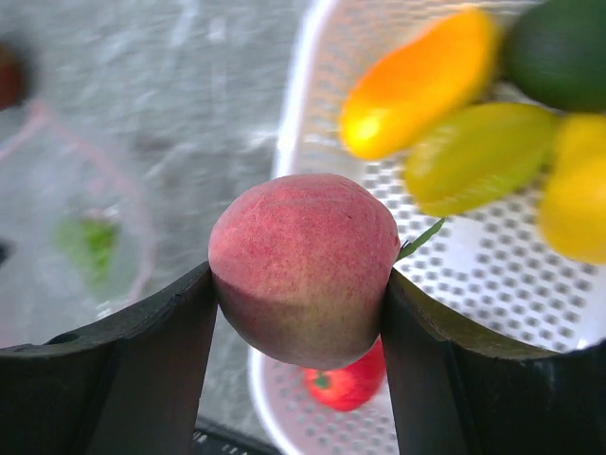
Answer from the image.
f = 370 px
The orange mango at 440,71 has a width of 5.3 centimetres.
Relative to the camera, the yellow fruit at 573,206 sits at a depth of 19.8 centimetres.
